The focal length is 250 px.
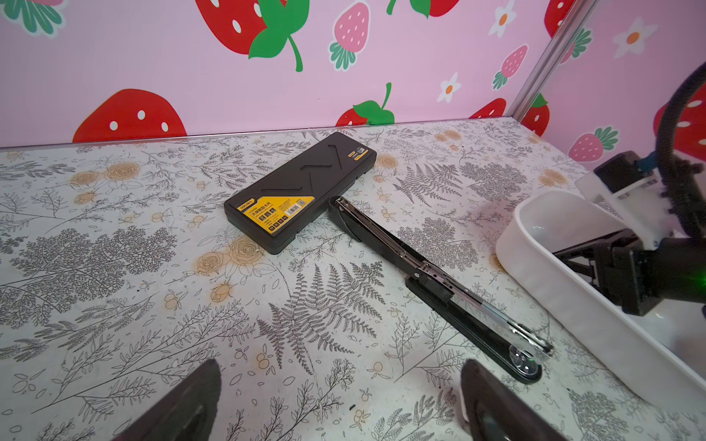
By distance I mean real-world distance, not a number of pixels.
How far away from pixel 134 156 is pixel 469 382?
48.0cm

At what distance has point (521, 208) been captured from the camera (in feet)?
1.039

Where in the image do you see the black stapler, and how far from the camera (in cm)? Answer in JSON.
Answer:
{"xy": [439, 278], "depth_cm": 27.8}

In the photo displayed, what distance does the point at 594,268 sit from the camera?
0.275 m

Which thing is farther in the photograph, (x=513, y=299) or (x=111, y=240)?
(x=513, y=299)

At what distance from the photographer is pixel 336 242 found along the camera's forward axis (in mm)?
323

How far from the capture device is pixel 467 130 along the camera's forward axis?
0.590 metres

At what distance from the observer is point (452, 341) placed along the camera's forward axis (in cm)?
26.4

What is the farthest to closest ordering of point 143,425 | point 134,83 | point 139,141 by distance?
point 139,141 → point 134,83 → point 143,425

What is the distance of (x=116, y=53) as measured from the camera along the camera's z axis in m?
0.343

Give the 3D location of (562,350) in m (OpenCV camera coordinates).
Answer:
(0.246, 0.125, 0.276)

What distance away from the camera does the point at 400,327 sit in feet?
0.868

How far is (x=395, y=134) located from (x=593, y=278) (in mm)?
385

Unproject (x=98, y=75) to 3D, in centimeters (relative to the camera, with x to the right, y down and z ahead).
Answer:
(-34.7, -20.7, 35.1)

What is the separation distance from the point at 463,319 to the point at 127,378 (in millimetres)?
318

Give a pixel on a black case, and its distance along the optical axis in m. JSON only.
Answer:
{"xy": [302, 191], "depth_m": 0.336}

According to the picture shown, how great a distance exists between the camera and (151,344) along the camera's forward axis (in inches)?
8.74

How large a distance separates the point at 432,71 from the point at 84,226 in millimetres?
646

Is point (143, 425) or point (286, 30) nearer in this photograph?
point (143, 425)
